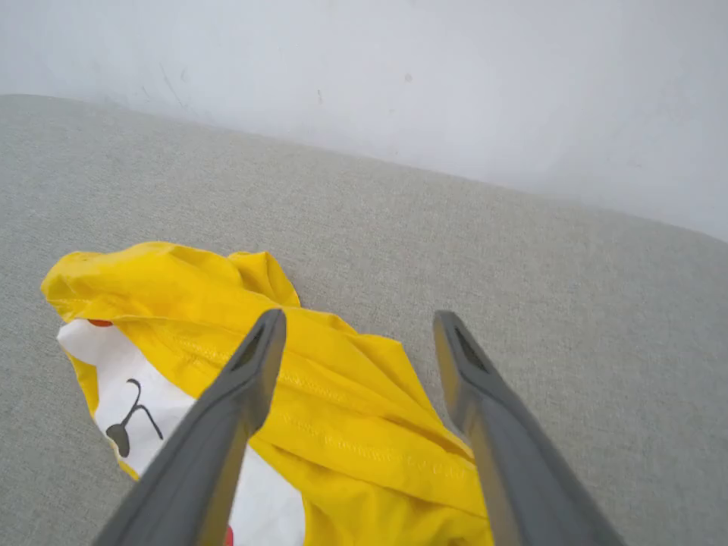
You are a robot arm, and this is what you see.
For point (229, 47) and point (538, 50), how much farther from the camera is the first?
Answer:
around 10 centimeters
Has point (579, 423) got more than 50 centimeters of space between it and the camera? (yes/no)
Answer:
no
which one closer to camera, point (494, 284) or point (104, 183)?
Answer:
point (494, 284)
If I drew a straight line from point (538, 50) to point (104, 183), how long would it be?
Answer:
around 48 centimeters
